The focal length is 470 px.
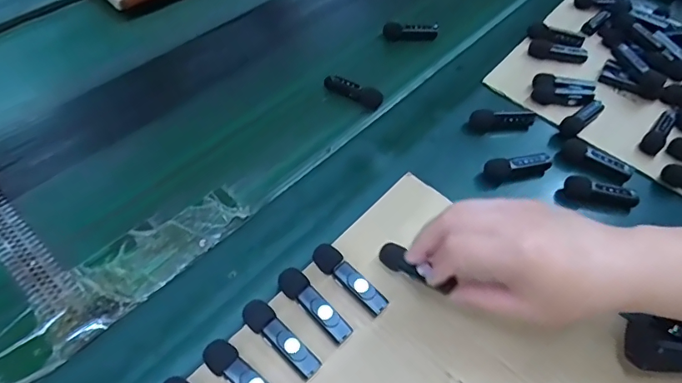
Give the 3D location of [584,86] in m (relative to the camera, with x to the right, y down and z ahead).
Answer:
(0.258, -0.112, 0.496)

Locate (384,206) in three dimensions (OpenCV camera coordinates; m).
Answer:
(0.037, 0.012, 0.393)

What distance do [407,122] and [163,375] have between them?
0.309m

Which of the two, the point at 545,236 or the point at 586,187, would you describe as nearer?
the point at 545,236

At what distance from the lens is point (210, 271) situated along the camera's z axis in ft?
1.179

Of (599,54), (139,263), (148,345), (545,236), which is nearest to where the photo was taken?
(545,236)

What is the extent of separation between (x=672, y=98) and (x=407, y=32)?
295 mm

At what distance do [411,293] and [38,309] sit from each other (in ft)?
0.898

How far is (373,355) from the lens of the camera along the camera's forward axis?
0.328 m

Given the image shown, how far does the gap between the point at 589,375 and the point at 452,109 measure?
0.273 metres

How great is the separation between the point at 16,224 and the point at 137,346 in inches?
6.20

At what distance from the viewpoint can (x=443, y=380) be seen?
32.4 centimetres

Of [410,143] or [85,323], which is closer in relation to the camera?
[85,323]

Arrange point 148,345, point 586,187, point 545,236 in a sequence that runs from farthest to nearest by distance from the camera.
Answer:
point 586,187, point 148,345, point 545,236

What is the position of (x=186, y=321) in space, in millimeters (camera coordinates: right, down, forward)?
(-110, 93, 334)

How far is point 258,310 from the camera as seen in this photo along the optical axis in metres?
0.327

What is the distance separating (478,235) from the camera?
0.290 meters

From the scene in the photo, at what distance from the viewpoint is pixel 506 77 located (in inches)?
20.09

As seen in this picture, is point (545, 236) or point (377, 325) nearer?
point (545, 236)

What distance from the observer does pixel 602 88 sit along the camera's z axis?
1.659 ft

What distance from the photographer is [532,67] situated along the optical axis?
531mm

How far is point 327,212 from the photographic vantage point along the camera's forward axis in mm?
387

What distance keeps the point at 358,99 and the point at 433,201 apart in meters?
0.150
